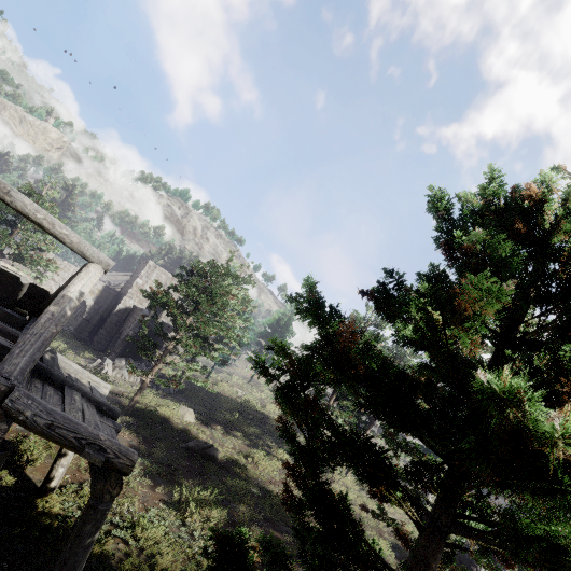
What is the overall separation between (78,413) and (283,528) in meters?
11.0

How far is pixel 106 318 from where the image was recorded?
3423 centimetres

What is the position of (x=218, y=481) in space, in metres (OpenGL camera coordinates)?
(-3.00, -8.77, -15.03)

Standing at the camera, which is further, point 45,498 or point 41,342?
point 45,498

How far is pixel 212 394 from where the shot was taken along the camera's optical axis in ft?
98.9

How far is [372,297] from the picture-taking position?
6.38 metres

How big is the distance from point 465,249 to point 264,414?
1170 inches

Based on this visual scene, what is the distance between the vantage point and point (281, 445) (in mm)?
24944

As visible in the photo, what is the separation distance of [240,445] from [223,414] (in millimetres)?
4816

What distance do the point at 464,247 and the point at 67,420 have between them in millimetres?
6508

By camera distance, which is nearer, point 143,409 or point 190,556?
point 190,556

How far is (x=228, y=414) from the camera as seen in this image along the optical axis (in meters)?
26.2

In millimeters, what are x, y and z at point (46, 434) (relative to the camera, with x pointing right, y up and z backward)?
(-3835, -2415, -5456)

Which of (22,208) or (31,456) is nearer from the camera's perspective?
(22,208)

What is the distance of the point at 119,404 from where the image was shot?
58.2 feet

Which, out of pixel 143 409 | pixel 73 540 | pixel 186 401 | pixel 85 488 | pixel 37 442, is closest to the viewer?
pixel 73 540

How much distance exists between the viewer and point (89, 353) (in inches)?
1122

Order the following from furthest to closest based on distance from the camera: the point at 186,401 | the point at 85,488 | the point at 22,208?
the point at 186,401 → the point at 85,488 → the point at 22,208

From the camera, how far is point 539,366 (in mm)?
3917

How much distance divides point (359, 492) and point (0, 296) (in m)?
22.8

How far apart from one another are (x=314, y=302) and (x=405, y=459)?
45.4 meters

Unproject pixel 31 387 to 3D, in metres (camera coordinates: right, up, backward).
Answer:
(-4.68, -1.90, -6.31)

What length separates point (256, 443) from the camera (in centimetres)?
2262
